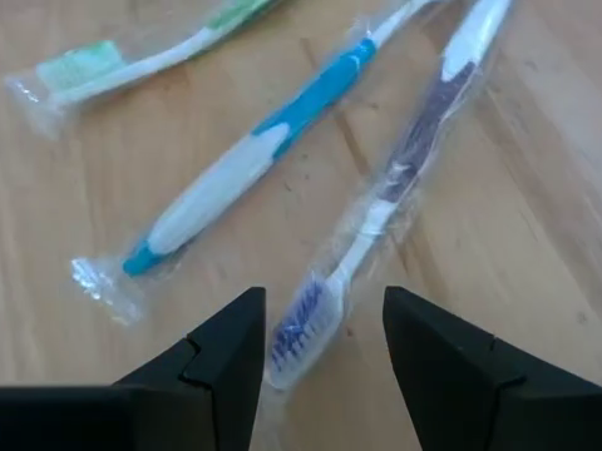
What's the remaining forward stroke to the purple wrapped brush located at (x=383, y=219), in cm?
Approx. 2.6 centimetres.
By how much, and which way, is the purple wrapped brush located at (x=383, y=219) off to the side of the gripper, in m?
Probably 0.021 metres to the right.
